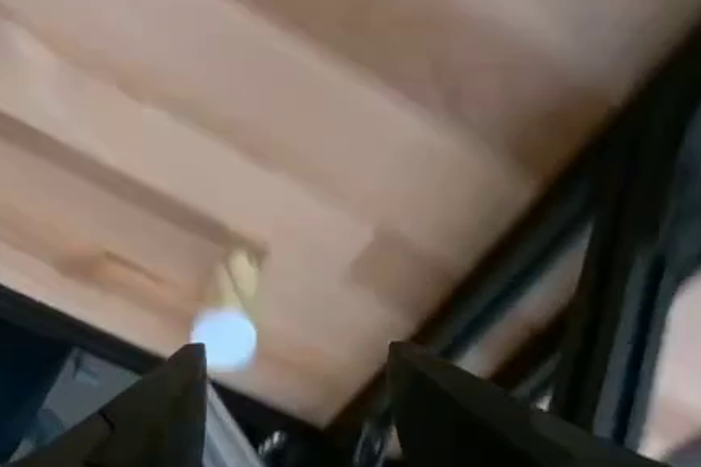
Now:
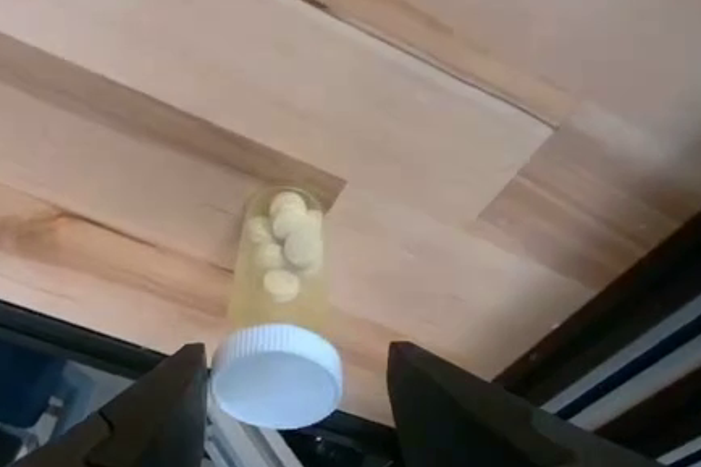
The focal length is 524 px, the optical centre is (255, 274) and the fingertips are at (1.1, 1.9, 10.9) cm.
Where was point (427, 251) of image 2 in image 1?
[317, 292]
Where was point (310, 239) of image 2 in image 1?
[251, 281]
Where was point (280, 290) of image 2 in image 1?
[233, 314]
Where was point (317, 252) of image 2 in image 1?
[254, 289]
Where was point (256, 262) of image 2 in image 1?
[219, 294]
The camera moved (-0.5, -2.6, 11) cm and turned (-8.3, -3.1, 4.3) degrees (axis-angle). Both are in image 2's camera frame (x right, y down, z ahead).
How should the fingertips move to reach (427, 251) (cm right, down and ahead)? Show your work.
Match in image 1: (317, 292)
Lens distortion: small
With the camera's turn undone = (317, 292) rotated by (8.3, 3.1, -4.3) degrees = (345, 210)
Parallax in x = 345 - 427 = -82 px
Pixels from centre = 345 - 255 = 90 px
Depth = (focal length * move right - pixels from centre * move ahead) / parallax = (524 * (-0.5) - 90 * 11) / (-82) = (-262 - 990) / (-82) = -1252 / (-82) = 15.3 cm
Right of the camera = (x - centre x) * depth / focal length = (427 - 255) * 15.3 / 524 = 5.0 cm
Down from the camera = (y - centre y) * depth / focal length = (251 - 274) * 15.3 / 524 = -0.7 cm
From the fingertips = (right, down, depth) - fingertips = (5.0, -0.7, 15.3) - (1.1, 1.9, 10.9) = (3.9, -2.6, 4.4) cm
Between the fingers? no
